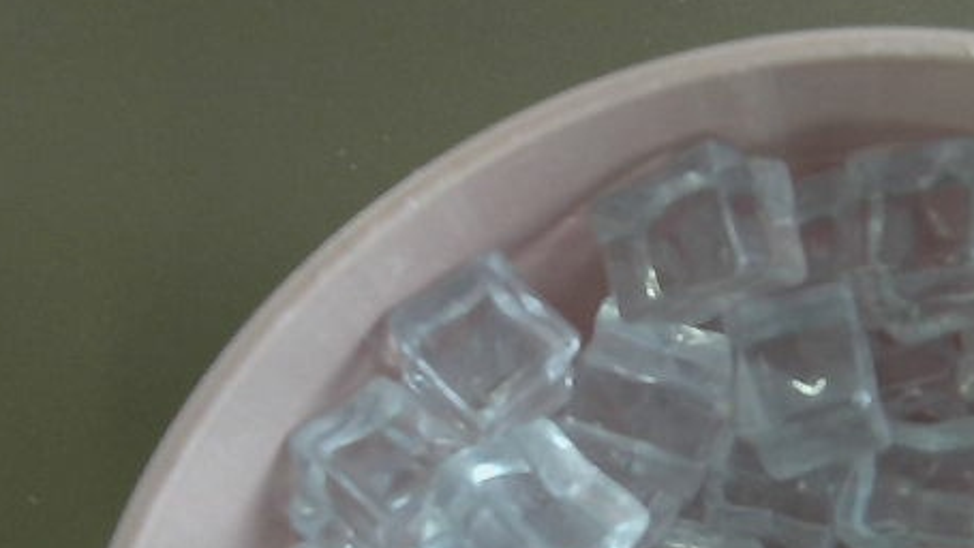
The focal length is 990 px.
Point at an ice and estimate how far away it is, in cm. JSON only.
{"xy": [694, 236], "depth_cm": 14.7}
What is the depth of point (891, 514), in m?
0.16
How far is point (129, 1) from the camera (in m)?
0.21
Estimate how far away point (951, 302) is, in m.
0.15
